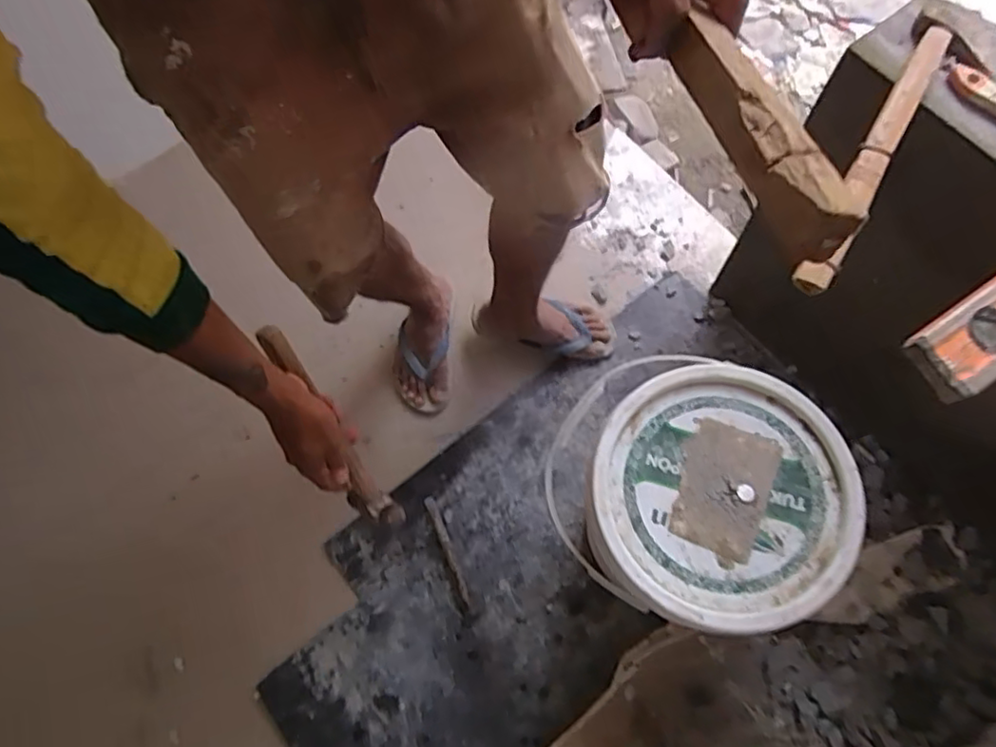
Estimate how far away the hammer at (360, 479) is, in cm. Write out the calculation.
Edge pixels: (257, 331), (388, 523)
Physical size across the view ≈ 24.2 cm
Apparent size = √((388 - 257)² + (523 - 331)²) = 232 px
Focal length ≈ 640 px
Depth = focal length · physical size / apparent size = 640 · 24.2 / 232 = 66.8 cm
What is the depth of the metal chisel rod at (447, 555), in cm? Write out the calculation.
Edge pixels: (428, 496), (470, 612)
Physical size across the view ≈ 20.5 cm
Apparent size = √((470 - 428)² + (612 - 496)²) = 123 px
Depth = focal length · physical size / apparent size = 640 · 20.5 / 123 = 106.7 cm
